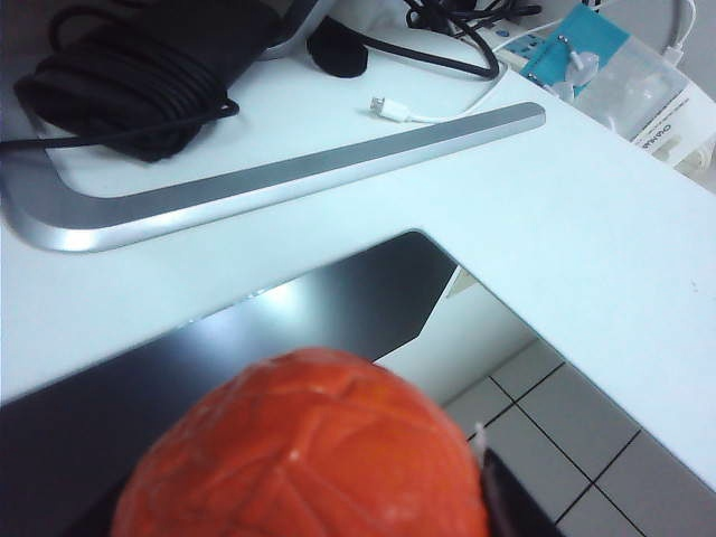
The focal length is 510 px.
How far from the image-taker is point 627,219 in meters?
0.295

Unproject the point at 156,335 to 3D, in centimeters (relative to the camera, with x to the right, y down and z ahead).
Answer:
(-7.2, 2.2, 17.3)

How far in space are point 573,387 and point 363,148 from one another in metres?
0.156

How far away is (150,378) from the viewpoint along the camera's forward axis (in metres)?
0.159

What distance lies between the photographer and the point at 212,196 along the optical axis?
0.713 ft

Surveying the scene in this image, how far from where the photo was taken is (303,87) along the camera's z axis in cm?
31.5

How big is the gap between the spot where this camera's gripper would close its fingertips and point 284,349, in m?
0.085

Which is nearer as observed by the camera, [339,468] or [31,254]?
[339,468]

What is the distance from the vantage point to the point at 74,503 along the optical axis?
0.427 ft

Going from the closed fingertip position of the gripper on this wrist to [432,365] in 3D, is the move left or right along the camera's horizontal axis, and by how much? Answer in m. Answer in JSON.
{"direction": "right", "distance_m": 0.033}

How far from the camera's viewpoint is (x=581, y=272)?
25.2 centimetres

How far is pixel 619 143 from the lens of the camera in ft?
1.189

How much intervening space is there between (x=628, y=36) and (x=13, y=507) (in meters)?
0.486

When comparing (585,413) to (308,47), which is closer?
(585,413)

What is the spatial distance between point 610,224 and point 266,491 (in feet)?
0.885

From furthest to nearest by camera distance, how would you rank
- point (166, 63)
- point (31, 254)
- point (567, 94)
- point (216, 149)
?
point (567, 94) > point (216, 149) > point (166, 63) > point (31, 254)

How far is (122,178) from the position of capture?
219 mm

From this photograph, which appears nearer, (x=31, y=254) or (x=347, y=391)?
(x=347, y=391)

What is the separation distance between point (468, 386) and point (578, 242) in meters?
0.126

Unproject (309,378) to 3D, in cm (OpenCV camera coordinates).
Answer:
(-1.0, 1.9, 9.1)

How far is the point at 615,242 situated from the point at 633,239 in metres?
0.013

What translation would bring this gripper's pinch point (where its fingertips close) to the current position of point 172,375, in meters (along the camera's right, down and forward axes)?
(-0.052, -0.004, 0.067)

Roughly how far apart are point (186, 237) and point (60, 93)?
80 mm

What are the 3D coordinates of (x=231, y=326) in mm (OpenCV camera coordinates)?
(-48, 20, 179)

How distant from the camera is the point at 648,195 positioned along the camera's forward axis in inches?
12.60

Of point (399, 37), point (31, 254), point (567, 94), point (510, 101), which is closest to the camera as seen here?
point (31, 254)

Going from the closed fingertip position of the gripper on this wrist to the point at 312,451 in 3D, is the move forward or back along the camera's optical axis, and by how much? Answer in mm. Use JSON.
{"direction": "back", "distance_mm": 20}
